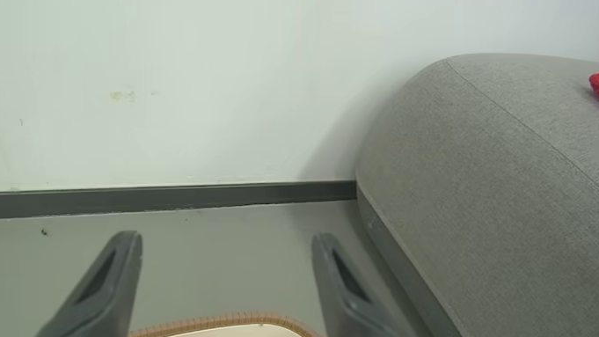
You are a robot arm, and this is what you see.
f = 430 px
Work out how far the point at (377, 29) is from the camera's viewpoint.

The camera is 628 millimeters from the point at (377, 29).

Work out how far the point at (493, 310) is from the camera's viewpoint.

The camera is 482 millimeters from the point at (493, 310).

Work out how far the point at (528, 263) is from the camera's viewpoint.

The camera is 456 millimeters from the point at (528, 263).

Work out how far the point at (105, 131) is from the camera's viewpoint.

The camera is 556 millimeters from the point at (105, 131).

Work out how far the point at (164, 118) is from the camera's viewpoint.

The camera is 582 millimeters from the point at (164, 118).

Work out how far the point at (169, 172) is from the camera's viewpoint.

The camera is 643 millimeters from the point at (169, 172).

